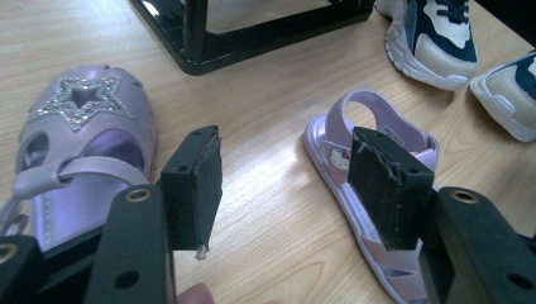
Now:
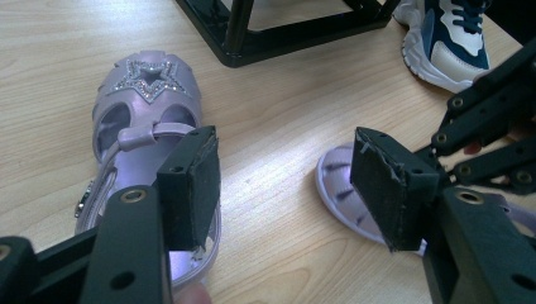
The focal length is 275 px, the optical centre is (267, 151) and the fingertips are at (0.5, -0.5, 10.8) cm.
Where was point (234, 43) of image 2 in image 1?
[193, 49]
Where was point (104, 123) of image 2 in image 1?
[29, 154]
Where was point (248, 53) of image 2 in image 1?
[212, 59]
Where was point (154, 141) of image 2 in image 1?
[61, 184]
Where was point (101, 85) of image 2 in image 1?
[31, 108]
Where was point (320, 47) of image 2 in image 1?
[294, 46]
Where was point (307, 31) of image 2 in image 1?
[279, 29]
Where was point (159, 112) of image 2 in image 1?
[85, 142]
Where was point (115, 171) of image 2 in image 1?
[22, 219]
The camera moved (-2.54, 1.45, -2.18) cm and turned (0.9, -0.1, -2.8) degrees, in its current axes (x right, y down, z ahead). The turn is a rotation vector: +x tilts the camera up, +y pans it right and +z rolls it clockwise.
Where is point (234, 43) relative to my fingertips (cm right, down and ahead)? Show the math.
Match in image 1: (193, 49)
Lens distortion: small
With the camera's turn undone = (193, 49) rotated by (-0.9, 0.1, 2.8) degrees = (199, 50)
Parallax in x = 199 - 234 = -35 px
Pixels from centre = 199 - 267 = -68 px
Depth = (focal length · move right - pixels from centre · move ahead) / parallax = (275 · (-2.54) - (-68) · (-2.18)) / (-35) = (-698.5 - 148.24) / (-35) = -846.74 / (-35) = 24.2 cm
Right of the camera = (x - centre x) · depth / focal length = (234 - 267) · 24.2 / 275 = -2.9 cm
Down from the camera = (y - centre y) · depth / focal length = (43 - 151) · 24.2 / 275 = -9.5 cm
From the fingertips = (right, down, depth) - fingertips = (-2.9, -9.5, 24.2) - (0.5, -0.5, 10.8) = (-3.4, -9.0, 13.4) cm
Is that point where the fingertips would close? no
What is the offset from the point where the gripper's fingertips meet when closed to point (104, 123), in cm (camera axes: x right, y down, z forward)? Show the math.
Match in image 1: (29, 154)
Lens distortion: small
With the camera's turn undone = (29, 154) rotated by (-0.9, 0.1, 2.8) degrees = (30, 147)
Parallax in x = 30 - 104 = -74 px
Pixels from centre = 30 - 267 = -237 px
Depth = (focal length · move right - pixels from centre · move ahead) / parallax = (275 · (-2.54) - (-237) · (-2.18)) / (-74) = (-698.5 - 516.66) / (-74) = -1215.16 / (-74) = 16.4 cm
Right of the camera = (x - centre x) · depth / focal length = (104 - 267) · 16.4 / 275 = -9.7 cm
Down from the camera = (y - centre y) · depth / focal length = (123 - 151) · 16.4 / 275 = -1.7 cm
From the fingertips = (right, down, depth) - fingertips = (-9.7, -1.7, 16.4) - (0.5, -0.5, 10.8) = (-10.2, -1.2, 5.6) cm
Is that point where the fingertips would close? no
